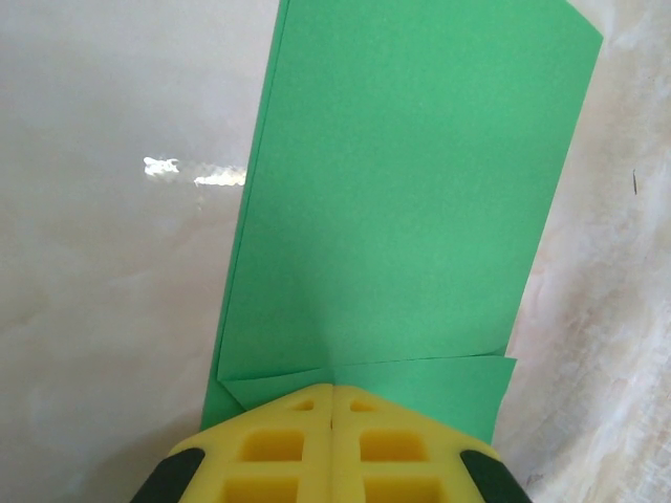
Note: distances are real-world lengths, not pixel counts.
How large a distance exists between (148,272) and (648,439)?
31.6 centimetres

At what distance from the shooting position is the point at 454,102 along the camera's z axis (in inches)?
3.62

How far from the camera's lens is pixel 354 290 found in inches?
3.53

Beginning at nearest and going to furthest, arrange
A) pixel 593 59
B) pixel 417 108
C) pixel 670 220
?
1. pixel 417 108
2. pixel 593 59
3. pixel 670 220

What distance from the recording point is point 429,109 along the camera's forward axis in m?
0.088

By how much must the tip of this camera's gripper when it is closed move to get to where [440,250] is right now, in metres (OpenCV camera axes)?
(0.027, -0.035, 0.008)

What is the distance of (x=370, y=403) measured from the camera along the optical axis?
81 millimetres

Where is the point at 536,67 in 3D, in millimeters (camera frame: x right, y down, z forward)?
(53, -48, 105)

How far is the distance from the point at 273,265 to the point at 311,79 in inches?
1.33

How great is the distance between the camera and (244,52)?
0.212 feet

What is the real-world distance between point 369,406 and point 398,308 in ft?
0.087

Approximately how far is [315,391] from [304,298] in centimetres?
2.0

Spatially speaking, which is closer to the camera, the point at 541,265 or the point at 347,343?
the point at 347,343

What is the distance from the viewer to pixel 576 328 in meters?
0.157

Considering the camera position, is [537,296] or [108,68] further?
[537,296]

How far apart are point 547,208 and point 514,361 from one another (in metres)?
0.051

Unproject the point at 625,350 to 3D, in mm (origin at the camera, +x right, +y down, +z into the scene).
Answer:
(140, 45, 192)

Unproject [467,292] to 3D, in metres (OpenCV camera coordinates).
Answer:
(0.038, 0.010, 0.112)

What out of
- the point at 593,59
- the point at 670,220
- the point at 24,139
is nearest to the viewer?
the point at 24,139

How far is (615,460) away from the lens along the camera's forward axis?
0.748ft

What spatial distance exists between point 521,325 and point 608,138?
6.8 cm

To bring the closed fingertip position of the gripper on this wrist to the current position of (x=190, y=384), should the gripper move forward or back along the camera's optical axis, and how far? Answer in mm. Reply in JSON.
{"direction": "back", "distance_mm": 20}

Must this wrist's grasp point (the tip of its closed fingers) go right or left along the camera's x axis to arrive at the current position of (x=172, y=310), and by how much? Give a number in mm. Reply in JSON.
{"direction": "left", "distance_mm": 27}

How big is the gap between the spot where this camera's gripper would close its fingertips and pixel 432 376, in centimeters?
3.4

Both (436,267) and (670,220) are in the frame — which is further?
(670,220)

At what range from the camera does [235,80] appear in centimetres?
6.5

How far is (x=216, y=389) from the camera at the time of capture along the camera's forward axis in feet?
0.253
